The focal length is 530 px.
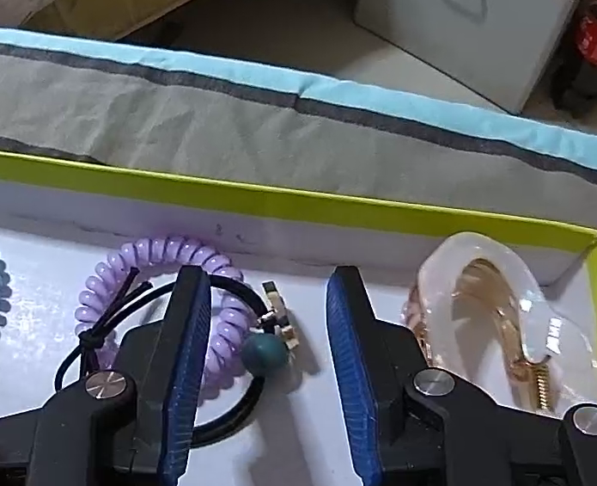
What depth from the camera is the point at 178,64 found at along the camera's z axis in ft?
0.684

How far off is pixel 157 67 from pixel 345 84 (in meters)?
0.080

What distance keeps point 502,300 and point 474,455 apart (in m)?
0.075

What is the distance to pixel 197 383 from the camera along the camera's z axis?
9.9 centimetres

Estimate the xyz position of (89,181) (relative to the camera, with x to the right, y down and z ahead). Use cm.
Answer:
(-6.2, -1.7, 14.7)

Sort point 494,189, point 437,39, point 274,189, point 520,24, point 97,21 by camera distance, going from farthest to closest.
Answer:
point 437,39 > point 520,24 > point 97,21 > point 494,189 > point 274,189

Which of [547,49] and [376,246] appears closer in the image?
[376,246]

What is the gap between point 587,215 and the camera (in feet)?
0.619

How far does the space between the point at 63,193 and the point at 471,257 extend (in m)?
0.121

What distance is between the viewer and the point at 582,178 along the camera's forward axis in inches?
7.77

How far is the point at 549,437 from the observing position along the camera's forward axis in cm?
7.7

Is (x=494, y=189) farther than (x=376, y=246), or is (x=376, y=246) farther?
(x=494, y=189)

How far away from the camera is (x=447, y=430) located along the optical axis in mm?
74

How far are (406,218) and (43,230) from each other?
117 millimetres

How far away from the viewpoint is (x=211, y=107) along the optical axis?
0.652 feet

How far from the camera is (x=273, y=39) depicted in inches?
36.95

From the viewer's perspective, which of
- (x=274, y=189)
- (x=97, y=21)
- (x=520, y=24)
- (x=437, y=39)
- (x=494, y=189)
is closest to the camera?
(x=274, y=189)

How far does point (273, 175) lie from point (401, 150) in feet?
0.165

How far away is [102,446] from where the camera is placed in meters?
0.072

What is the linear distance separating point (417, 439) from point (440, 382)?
1.1 cm

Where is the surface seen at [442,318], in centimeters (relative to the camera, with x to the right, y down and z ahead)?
(3.6, 2.0, 12.8)

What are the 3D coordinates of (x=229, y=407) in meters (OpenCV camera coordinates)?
(-0.019, 0.047, 0.145)
